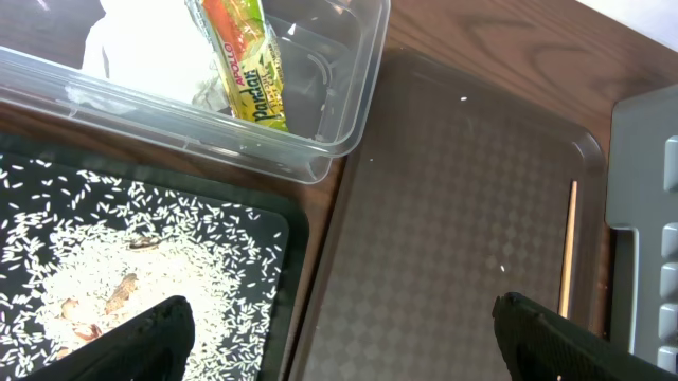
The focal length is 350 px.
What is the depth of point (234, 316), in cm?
27.6
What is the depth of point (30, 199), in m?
0.247
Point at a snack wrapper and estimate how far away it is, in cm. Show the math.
Position in the image: (244, 58)
Edge pixels: (220, 73), (278, 48)
Apparent size = √((278 − 220)² + (73 − 48)²) = 63 px
Actual size ≈ 4.9 cm
Depth = focal length × actual size / apparent size = 350 × 4.9 / 63 = 27.2 cm
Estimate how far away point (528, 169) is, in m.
0.378
